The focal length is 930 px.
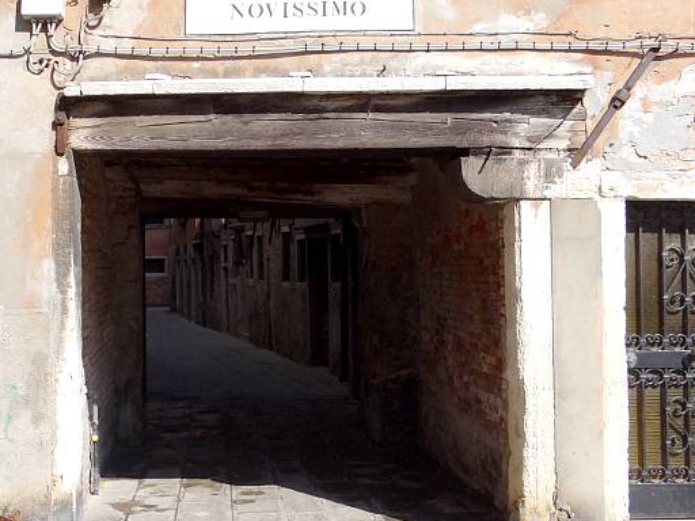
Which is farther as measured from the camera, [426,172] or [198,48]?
[426,172]

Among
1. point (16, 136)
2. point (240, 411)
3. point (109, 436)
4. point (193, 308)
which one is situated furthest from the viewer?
point (193, 308)

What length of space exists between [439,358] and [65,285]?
11.9 ft

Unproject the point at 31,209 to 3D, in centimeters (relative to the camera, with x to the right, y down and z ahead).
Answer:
(-179, -29, 520)

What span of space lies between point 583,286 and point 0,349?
11.0 ft

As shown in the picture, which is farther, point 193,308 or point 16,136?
point 193,308

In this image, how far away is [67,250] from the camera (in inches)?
208

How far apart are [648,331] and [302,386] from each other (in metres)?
8.30

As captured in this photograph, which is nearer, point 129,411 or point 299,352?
point 129,411

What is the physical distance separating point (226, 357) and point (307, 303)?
2636mm

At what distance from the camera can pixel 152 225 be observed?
4075 cm

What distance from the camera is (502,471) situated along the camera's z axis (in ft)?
20.2

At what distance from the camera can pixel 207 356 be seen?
60.6ft

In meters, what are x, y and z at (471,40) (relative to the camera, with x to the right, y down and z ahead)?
(0.71, -1.27, 5.44)

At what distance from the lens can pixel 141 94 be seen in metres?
5.22

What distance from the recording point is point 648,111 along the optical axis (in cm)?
551

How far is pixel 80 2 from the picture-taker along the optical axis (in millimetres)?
5323

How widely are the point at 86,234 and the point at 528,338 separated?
126 inches

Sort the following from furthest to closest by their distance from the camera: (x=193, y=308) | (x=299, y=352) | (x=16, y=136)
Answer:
(x=193, y=308) > (x=299, y=352) > (x=16, y=136)

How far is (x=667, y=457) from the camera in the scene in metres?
5.67

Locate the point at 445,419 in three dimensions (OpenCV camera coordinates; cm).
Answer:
(81, 131, 769)

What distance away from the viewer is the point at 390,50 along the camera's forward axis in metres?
5.40

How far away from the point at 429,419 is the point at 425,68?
381 centimetres
